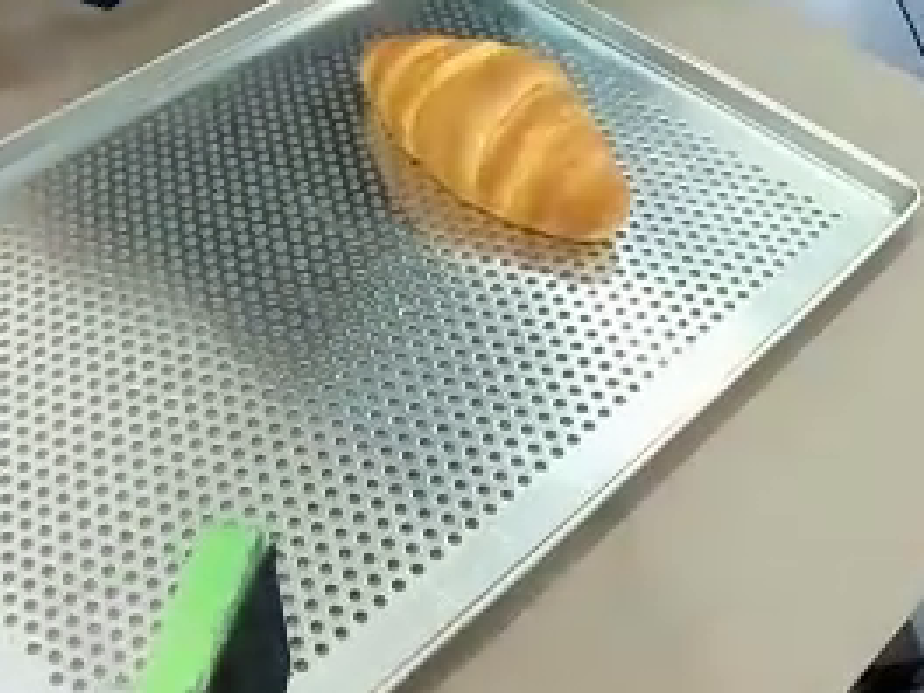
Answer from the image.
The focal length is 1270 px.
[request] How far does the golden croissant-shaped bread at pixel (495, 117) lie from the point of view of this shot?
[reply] Approx. 491 millimeters.
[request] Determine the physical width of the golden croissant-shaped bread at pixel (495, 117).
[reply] Approx. 66 millimeters.
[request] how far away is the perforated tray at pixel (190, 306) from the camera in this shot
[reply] Approx. 462 millimeters.
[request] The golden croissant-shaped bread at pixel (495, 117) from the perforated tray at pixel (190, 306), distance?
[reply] Approx. 139 millimeters.
